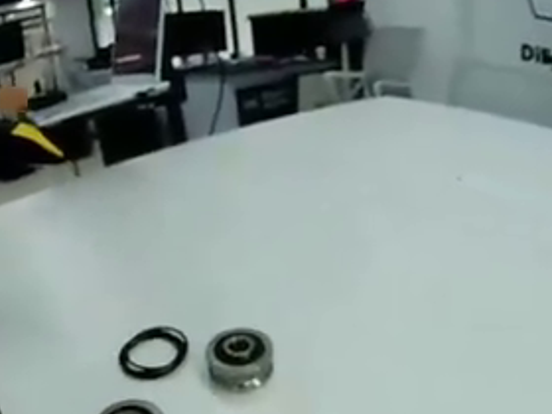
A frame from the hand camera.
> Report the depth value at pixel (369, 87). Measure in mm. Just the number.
2321
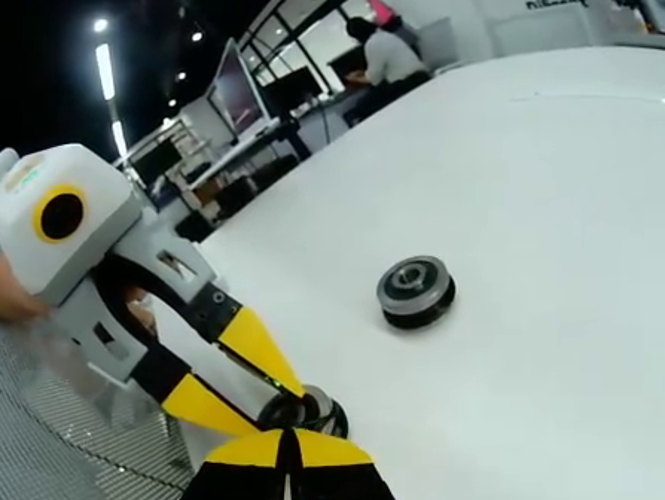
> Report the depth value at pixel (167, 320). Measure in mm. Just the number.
344
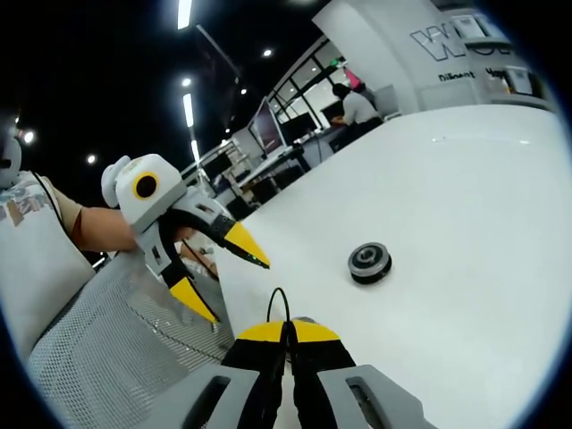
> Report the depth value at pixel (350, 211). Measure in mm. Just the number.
295
